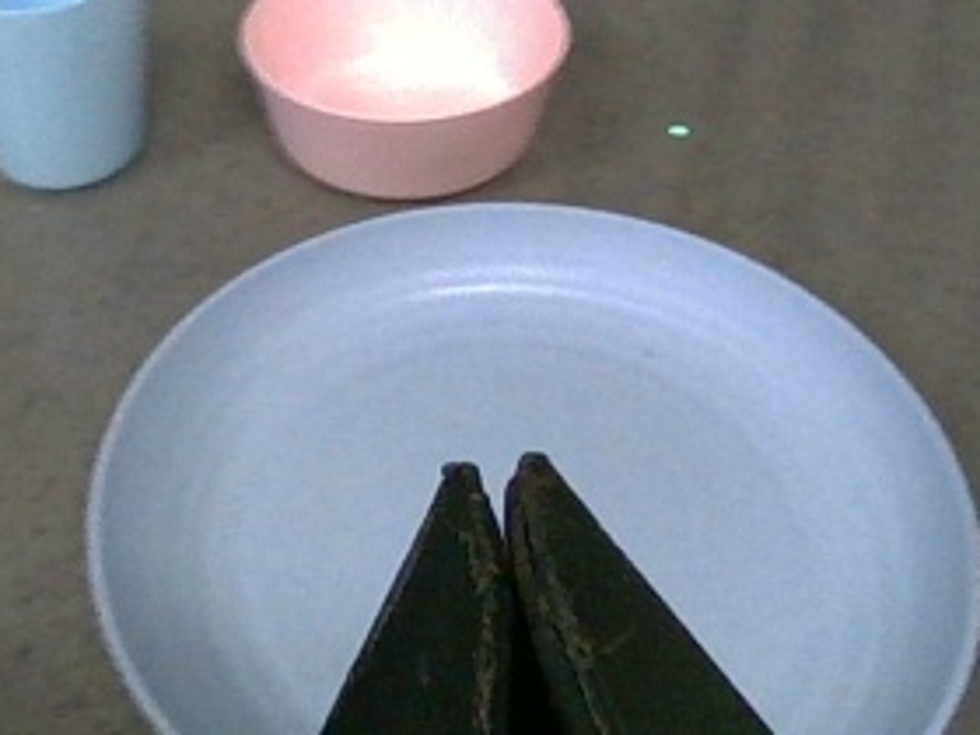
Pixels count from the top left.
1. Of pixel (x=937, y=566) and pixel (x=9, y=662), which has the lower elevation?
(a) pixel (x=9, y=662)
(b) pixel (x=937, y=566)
a
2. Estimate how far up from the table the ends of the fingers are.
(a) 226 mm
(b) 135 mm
a
